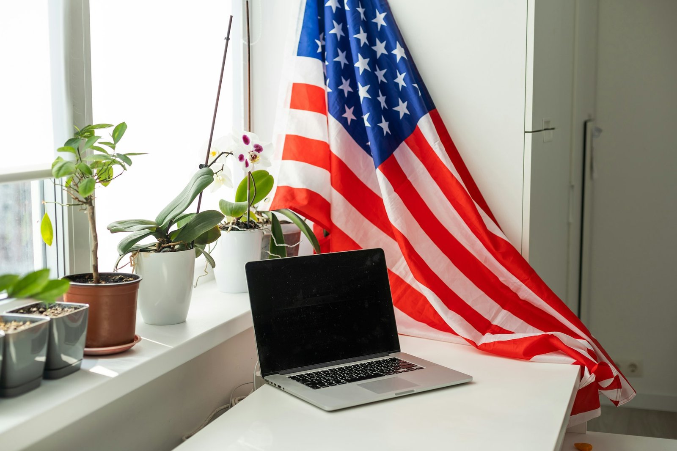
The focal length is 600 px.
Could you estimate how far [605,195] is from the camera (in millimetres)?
2619

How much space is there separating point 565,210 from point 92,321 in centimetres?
160

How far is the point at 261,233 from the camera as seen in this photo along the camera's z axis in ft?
4.56

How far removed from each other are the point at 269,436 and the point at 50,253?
0.54m

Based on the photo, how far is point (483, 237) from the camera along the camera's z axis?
139cm

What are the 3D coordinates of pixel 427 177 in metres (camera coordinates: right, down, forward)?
(0.21, -0.11, 1.45)

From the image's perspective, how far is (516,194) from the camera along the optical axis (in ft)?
4.73

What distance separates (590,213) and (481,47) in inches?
56.6

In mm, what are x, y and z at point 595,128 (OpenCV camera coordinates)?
(1044, -394, 2457)

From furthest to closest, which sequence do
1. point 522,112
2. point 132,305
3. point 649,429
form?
point 649,429 > point 522,112 > point 132,305

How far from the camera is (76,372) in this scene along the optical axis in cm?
91

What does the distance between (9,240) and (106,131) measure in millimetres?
307

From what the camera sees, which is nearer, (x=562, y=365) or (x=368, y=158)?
(x=562, y=365)

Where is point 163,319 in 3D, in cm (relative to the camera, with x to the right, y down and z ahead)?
(-34, 18, 116)

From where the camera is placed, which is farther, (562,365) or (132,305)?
(562,365)

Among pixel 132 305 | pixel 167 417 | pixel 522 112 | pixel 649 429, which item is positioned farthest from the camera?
pixel 649 429

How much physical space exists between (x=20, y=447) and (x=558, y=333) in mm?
1008

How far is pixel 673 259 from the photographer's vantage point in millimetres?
2562

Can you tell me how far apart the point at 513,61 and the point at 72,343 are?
1097mm

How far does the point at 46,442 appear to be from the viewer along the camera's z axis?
89 centimetres

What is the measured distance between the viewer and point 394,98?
4.81 ft

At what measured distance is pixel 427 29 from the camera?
58.1 inches

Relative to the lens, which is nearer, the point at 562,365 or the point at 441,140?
the point at 562,365
